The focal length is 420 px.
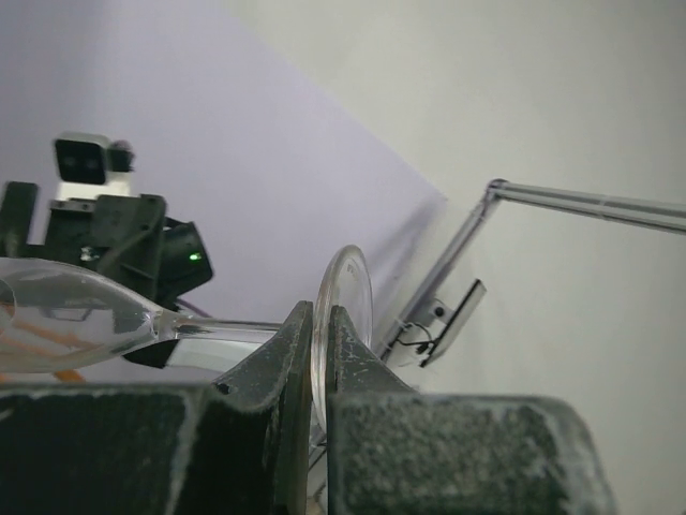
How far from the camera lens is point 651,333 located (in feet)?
4.258

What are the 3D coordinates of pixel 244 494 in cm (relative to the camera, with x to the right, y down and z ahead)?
(-1.1, 2.7, 4.8)

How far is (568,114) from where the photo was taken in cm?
104.0

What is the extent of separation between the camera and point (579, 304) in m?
1.195

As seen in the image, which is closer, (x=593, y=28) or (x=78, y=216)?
(x=78, y=216)

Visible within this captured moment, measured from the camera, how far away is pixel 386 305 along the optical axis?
1.016 metres

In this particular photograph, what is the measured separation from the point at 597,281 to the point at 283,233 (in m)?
0.914

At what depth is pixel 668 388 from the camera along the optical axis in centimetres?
138.2

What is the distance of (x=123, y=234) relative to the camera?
1.131 ft

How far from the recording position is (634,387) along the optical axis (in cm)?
133.5

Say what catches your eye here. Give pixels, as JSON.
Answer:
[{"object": "bowl", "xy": [64, 320]}]

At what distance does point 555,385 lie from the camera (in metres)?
1.241

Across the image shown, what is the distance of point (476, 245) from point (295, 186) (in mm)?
484

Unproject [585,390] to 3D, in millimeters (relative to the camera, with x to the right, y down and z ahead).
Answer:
(752, 399, 1281)

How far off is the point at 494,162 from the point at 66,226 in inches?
36.32

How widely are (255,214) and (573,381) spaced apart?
1.068 meters

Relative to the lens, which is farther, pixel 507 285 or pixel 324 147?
pixel 507 285
